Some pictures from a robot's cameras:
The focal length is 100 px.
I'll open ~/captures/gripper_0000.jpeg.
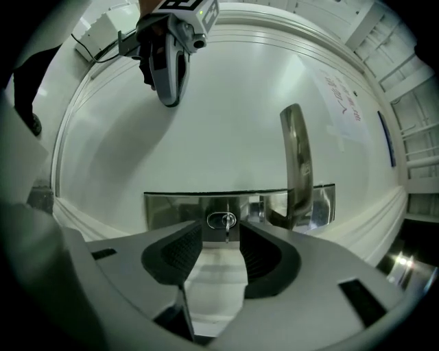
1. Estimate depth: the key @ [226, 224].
0.130 m
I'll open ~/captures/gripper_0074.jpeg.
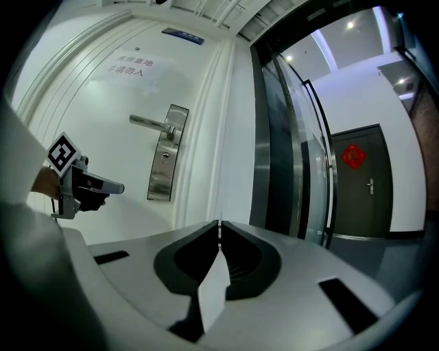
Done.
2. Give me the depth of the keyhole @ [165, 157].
0.296 m
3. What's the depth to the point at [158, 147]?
0.288 m
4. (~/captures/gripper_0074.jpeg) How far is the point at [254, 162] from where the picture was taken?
0.451 m
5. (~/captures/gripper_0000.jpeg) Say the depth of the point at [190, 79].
0.159 m
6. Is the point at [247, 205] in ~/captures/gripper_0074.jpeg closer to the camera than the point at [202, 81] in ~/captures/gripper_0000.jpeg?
no
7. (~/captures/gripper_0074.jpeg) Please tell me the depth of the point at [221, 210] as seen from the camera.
0.353 m
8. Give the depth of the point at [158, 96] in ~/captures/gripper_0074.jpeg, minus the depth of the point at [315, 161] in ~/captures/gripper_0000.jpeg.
0.155 m
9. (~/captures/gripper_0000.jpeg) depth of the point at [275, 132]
0.148 m
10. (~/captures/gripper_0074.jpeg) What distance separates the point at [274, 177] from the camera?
0.379 m
